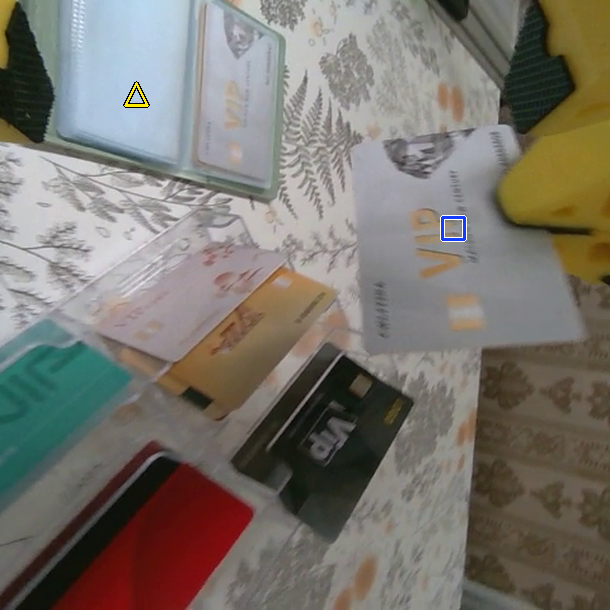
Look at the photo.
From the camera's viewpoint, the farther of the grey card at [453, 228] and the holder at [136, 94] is the holder.
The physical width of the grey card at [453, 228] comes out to 5.3 cm.
